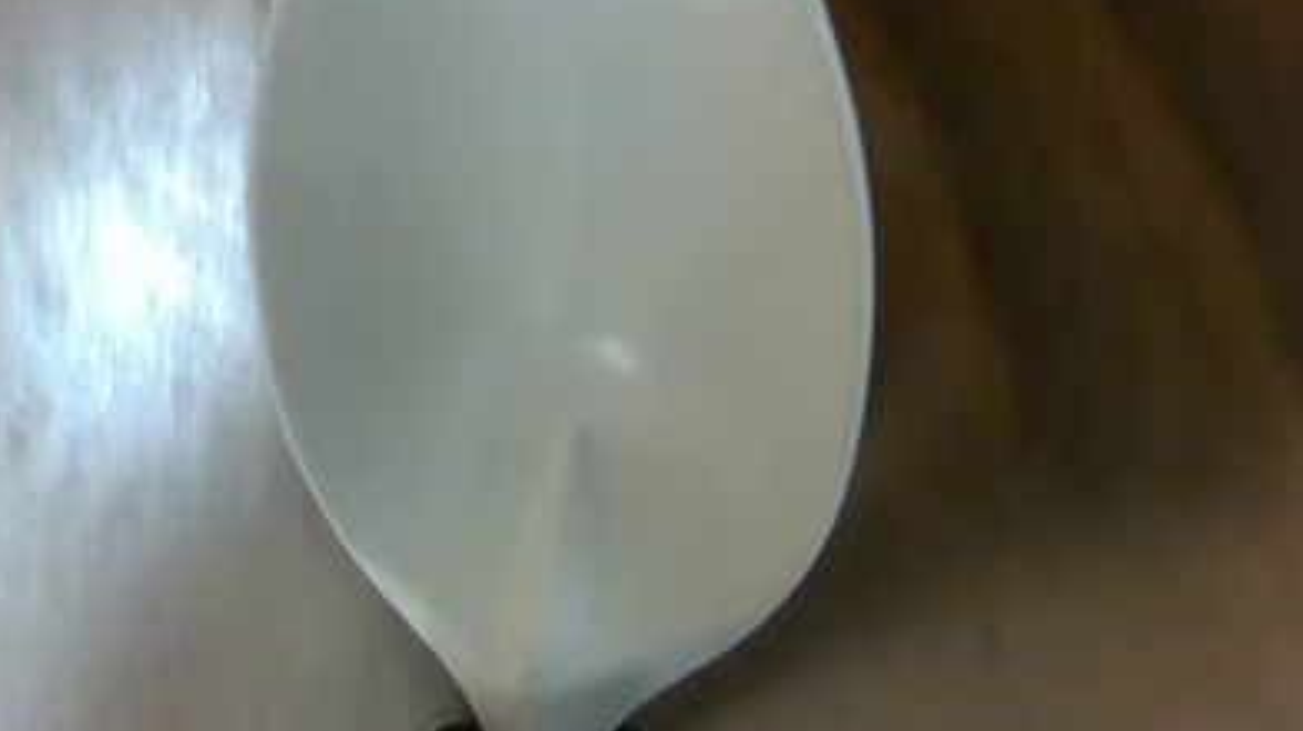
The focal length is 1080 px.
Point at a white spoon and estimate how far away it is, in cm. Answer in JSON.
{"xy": [563, 201], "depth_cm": 7.0}
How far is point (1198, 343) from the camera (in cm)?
7.8
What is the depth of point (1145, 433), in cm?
8.2
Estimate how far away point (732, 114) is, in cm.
6.7
